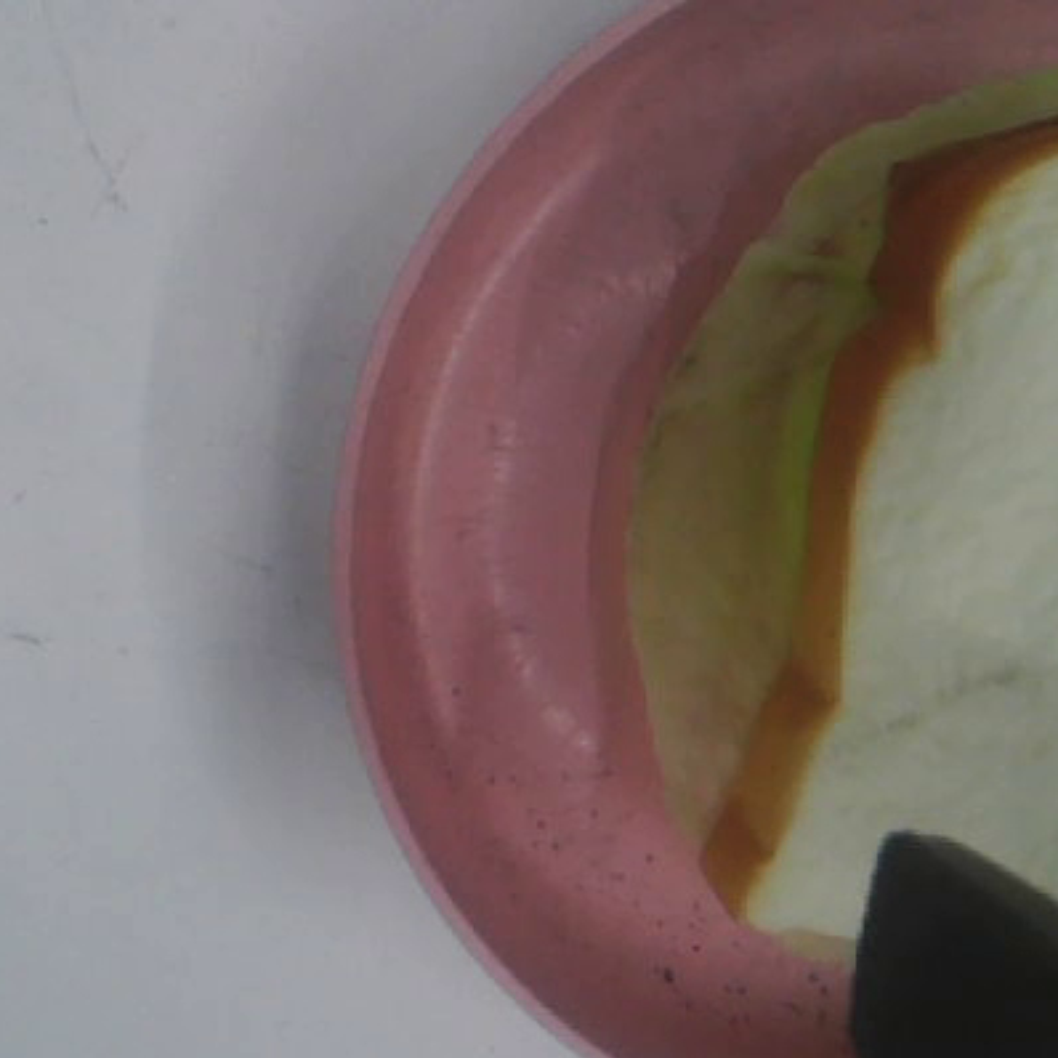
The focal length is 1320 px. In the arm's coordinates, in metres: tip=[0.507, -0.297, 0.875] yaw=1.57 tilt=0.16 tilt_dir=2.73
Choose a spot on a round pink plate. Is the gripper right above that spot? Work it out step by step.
Round pink plate: pixel (570, 264)
Where the gripper would land: (306, 610)
Error right in the image ≈ 0.047 m
Error up in the image ≈ 0.063 m
Image right, in the arm's axes = (cos(yaw), sin(yaw)) = (cos(1.57), sin(1.57)) = (0.001, 1.000)
Image up, in the arm's axes = (-sin(yaw), cos(yaw)) = (-1.000, 0.001)
Move = error right × image right + error up × image up = 0.047 × (0.001, 1.000) + 0.063 × (-1.000, 0.001) = (-0.063, 0.047) m
New position = tip + move = (0.507, -0.297) + (-0.063, 0.047) = (0.444, -0.250) m
Distance to move = √((-0.063)² + 0.047²) = 0.079 m
Lined up (within 0.02 m)? 0.079 ≥ 0.02, so no
